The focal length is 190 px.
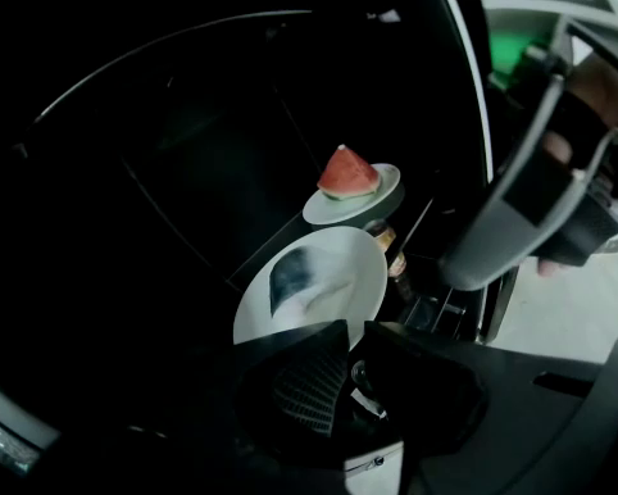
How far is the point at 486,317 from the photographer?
39.9cm

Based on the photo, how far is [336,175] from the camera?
24.2 cm

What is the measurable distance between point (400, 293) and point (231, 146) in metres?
0.445

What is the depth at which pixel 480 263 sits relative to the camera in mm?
60

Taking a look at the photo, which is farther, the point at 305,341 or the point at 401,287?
the point at 401,287

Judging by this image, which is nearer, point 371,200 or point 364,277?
point 364,277

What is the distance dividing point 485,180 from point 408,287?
0.978 feet

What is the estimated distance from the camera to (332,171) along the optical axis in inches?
9.61

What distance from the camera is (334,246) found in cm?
16.9

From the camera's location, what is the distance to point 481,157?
0.522ft

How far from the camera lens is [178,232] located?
0.914ft

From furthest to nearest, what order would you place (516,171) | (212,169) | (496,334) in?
(496,334)
(212,169)
(516,171)

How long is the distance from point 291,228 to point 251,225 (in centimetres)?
7.3

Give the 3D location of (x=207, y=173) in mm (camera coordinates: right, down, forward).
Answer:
(-162, -110, 282)

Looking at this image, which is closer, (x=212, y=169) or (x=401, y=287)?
(x=212, y=169)

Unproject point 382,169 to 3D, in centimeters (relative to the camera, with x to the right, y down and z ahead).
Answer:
(10.6, -11.5, 25.5)

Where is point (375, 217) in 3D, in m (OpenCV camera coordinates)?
(0.075, -0.035, 0.211)

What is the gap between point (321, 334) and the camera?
0.088 meters

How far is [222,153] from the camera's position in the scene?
0.286 m

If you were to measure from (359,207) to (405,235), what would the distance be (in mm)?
79

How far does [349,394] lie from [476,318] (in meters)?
0.451

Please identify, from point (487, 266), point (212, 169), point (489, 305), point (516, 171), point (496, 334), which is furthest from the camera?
point (496, 334)

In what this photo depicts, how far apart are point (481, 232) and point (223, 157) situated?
33.9 centimetres
